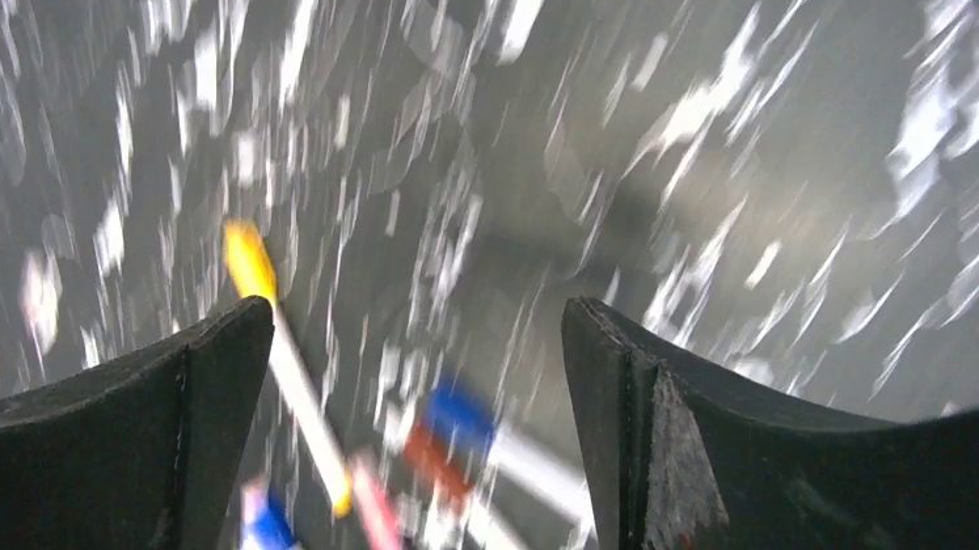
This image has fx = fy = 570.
Moving the yellow-tipped pen at (244, 248) over to the blue-capped pen at (456, 418) requires a horizontal shift in the frame to the right.
For the blue-capped pen at (456, 418) versus the yellow-tipped pen at (244, 248) in the camera frame, the vertical direction is down.
